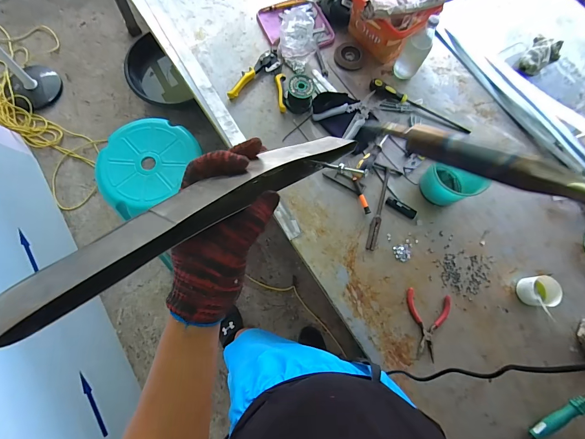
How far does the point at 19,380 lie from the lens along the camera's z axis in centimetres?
83.4

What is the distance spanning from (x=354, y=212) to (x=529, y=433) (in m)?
0.590

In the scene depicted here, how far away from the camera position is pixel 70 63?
168.8cm

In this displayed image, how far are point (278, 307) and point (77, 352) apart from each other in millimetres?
769

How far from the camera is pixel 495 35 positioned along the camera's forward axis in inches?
38.54

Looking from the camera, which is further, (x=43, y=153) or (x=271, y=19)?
(x=43, y=153)

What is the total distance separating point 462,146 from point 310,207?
0.560 m

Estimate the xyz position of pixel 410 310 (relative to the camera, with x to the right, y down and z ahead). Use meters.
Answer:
(0.271, 0.208, 0.735)

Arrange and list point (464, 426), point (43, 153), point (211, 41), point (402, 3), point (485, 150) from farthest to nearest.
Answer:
point (43, 153)
point (211, 41)
point (402, 3)
point (464, 426)
point (485, 150)

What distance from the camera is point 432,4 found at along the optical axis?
0.800 metres

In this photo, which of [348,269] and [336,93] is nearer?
[348,269]

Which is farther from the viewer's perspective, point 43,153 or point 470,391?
point 43,153

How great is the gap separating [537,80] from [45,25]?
2.425 meters

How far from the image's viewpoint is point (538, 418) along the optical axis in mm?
710

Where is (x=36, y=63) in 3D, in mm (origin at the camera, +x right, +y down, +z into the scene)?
(-1432, -873, 1697)

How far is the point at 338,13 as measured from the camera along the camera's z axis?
923 millimetres

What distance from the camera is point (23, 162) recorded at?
1.425m

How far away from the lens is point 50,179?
4.986ft

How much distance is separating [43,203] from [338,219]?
1.381 m

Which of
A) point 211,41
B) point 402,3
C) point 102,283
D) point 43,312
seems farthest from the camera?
point 211,41

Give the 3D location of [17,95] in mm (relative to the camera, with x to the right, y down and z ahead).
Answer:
(-1420, -638, 1567)

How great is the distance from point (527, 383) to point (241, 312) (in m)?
1.049

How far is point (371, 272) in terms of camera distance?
75.3 cm
